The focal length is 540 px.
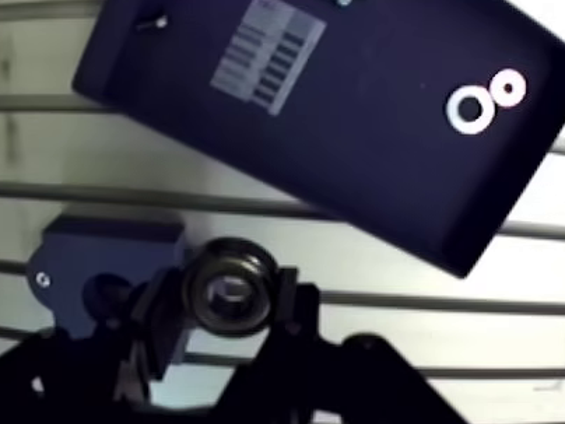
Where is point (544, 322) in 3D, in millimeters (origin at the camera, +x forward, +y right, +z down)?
(295, 160, 67)

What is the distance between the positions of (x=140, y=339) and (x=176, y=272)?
45 mm

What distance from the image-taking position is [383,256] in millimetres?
284

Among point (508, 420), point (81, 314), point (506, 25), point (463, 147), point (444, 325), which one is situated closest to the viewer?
point (506, 25)

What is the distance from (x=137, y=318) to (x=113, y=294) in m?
0.164

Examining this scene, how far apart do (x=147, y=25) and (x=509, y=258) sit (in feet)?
0.740

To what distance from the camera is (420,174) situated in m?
0.260

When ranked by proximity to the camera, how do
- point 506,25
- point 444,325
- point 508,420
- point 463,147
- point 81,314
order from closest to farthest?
point 506,25, point 463,147, point 81,314, point 444,325, point 508,420

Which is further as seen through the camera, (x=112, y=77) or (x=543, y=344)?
(x=543, y=344)

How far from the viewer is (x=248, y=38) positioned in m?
0.240

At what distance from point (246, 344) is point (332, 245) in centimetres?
8.0

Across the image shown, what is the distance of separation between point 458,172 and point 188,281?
150mm

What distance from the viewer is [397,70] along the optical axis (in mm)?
243

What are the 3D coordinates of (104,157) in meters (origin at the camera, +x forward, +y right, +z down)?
(0.270, -0.094, -0.029)

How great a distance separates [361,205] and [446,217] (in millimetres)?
45

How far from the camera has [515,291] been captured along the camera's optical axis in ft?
0.944

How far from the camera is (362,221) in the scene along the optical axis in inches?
10.37

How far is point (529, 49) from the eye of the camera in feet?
0.770

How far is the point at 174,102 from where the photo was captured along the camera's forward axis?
0.252 metres

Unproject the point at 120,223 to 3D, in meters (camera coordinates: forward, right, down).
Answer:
(0.276, -0.086, 0.005)

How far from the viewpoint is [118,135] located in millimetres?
265

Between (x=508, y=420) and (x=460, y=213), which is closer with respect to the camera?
(x=460, y=213)

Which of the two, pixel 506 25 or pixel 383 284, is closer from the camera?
pixel 506 25
